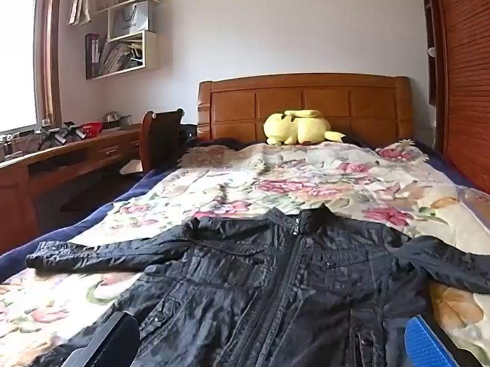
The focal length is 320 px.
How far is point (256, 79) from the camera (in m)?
1.893
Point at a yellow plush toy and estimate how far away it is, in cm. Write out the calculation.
Location: (289, 127)
Endpoints: (263, 128), (329, 126)
Span in the image = sqrt((329 - 263)^2 + (128 - 126)^2) = 66 px
Actual span ≈ 37.4 cm
Distance from the camera = focal length * actual span / span in the image = 320 * 37.4 / 66 = 181.3 cm
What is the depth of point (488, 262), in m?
0.495
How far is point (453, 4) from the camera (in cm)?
107.3
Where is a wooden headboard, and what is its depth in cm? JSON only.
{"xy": [369, 108], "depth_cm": 183.2}
